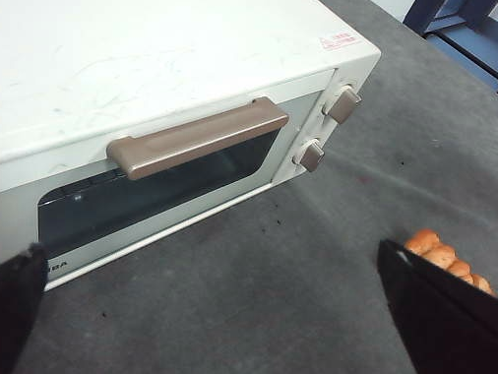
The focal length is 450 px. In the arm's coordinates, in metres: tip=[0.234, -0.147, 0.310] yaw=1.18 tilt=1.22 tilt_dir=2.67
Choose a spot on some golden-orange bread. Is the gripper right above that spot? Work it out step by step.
Golden-orange bread: pixel (441, 256)
Where the gripper would land: below the image
Gap right in the image ≈ 0.295 m
Gap up in the image ≈ 0.209 m
Image right, in the arm's axes = (cos(yaw), sin(yaw)) = (cos(1.18), sin(1.18)) = (0.381, 0.925)
Image up, in the arm's axes = (-sin(yaw), cos(yaw)) = (-0.925, 0.381)
Move = gap right × image right + gap up × image up = 0.295 × (0.381, 0.925) + 0.209 × (-0.925, 0.381) = (-0.081, 0.353) m
Goal = tip + move = (0.234, -0.147) + (-0.081, 0.353) = (0.153, 0.206) m
Length of the move = √((-0.081)² + 0.353²) = 0.362 m
Lined up (within 0.02 m)? 0.362 ≥ 0.02, so no
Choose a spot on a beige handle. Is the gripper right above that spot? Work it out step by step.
Beige handle: pixel (149, 155)
Where the gripper would land: below the image
Gap right in the image ≈ -0.024 m
Gap up in the image ≈ 0.125 m
Image right, in the arm's axes = (cos(yaw), sin(yaw)) = (cos(1.18), sin(1.18)) = (0.381, 0.925)
Image up, in the arm's axes = (-sin(yaw), cos(yaw)) = (-0.925, 0.381)
Move = gap right × image right + gap up × image up = -0.024 × (0.381, 0.925) + 0.125 × (-0.925, 0.381) = (-0.125, 0.025) m
Goal = tip + move = (0.234, -0.147) + (-0.125, 0.025) = (0.109, -0.122) m
Length of the move = √((-0.125)² + 0.025²) = 0.127 m
Lined up (within 0.02 m)? 0.127 ≥ 0.02, so no
